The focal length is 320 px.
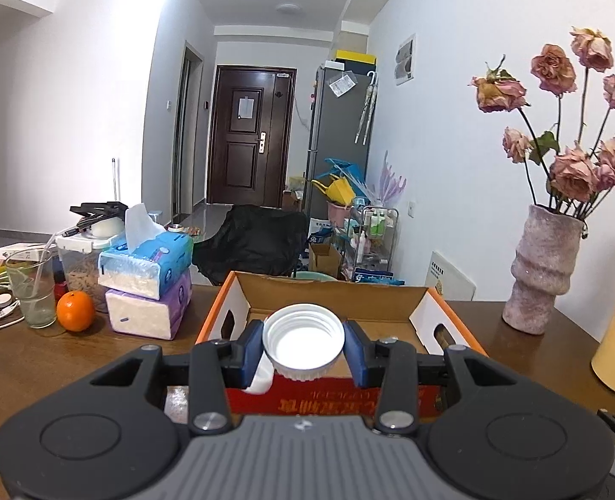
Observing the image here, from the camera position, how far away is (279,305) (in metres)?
0.511

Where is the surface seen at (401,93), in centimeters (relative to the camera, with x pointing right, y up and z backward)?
(69.1, 115.2, -208.4)

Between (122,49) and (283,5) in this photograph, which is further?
(283,5)

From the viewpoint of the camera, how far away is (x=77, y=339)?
36.0cm

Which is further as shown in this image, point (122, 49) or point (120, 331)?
point (122, 49)

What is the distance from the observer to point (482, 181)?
1132 millimetres

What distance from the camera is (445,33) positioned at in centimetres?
134.0

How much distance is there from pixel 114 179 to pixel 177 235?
239.0cm

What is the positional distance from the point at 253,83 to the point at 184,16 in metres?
1.756

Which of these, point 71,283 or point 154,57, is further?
point 154,57

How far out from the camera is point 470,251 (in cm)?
121.1

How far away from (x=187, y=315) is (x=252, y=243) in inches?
50.29

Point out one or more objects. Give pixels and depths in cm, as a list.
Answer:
- white cap [303, 343]: 14.6 cm

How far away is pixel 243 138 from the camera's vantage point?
4414 mm

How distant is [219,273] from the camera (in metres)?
1.537

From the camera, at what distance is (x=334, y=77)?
2.670 metres

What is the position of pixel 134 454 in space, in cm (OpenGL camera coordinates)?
(-3.2, -3.8, -4.4)

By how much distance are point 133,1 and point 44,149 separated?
1583 millimetres
